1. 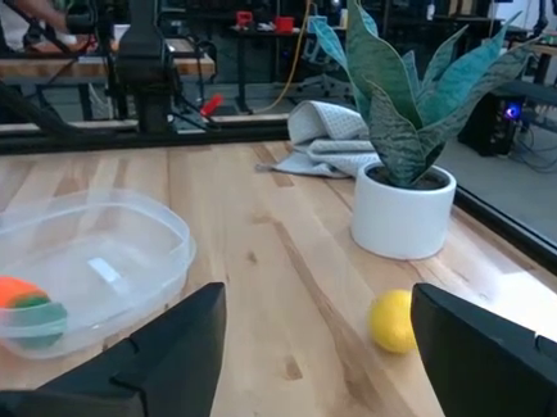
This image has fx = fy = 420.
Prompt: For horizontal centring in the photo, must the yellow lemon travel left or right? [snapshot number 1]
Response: Left

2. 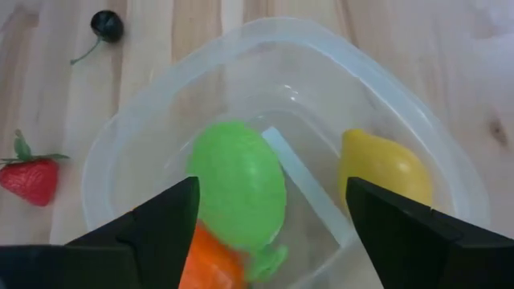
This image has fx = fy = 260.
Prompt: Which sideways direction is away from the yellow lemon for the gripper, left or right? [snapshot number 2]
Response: Left

